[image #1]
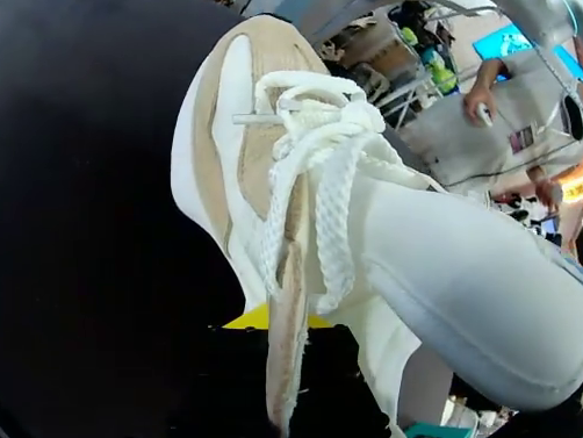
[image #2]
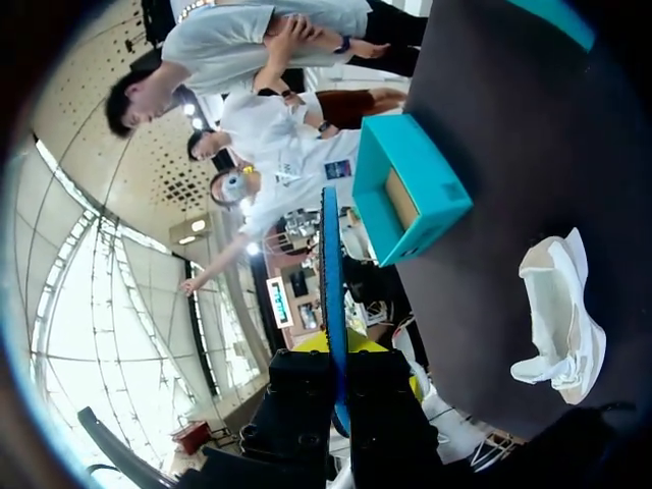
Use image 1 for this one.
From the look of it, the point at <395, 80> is 165.9 cm from the camera.
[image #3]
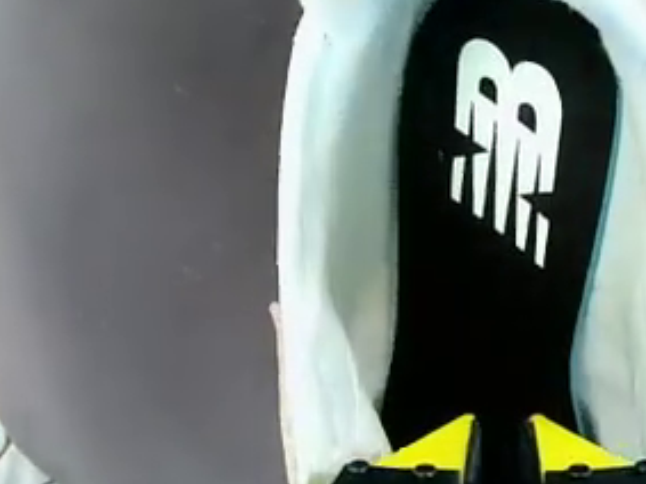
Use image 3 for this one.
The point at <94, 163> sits 26.3 cm from the camera.
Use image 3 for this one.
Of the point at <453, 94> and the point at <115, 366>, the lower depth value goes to the point at <453, 94>.
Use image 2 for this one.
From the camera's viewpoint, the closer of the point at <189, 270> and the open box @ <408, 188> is the open box @ <408, 188>.
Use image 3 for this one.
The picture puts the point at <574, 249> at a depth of 11.2 cm.
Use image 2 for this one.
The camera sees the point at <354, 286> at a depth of 183.0 cm.
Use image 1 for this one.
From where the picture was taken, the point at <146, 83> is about 19.7 cm away.
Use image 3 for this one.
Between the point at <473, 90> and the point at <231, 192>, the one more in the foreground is the point at <473, 90>.
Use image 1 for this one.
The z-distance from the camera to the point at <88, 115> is 15.6 cm.
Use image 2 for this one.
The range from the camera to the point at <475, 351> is 47.1 cm.
